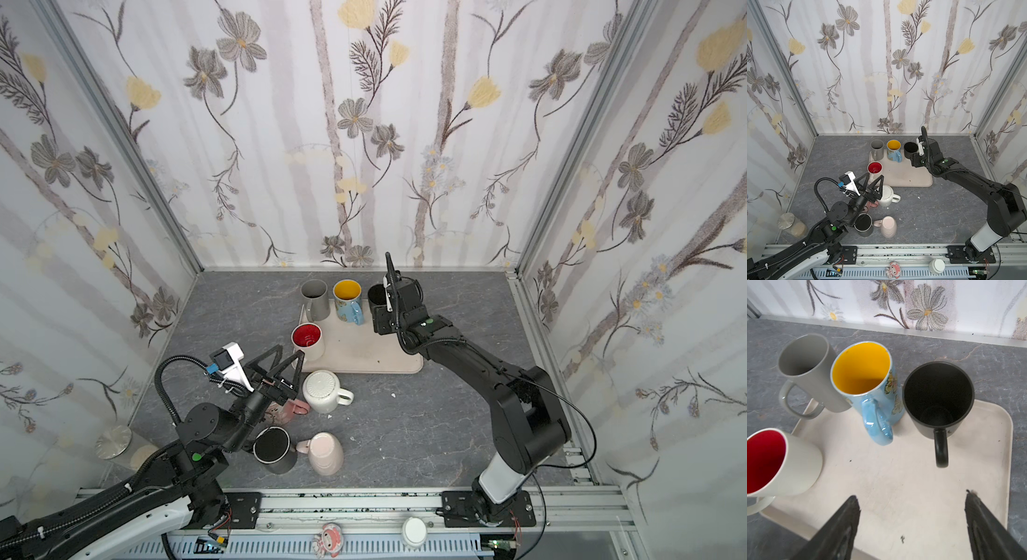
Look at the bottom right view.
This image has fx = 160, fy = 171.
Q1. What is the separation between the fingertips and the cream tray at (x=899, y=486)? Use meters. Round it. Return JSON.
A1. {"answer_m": 0.17}

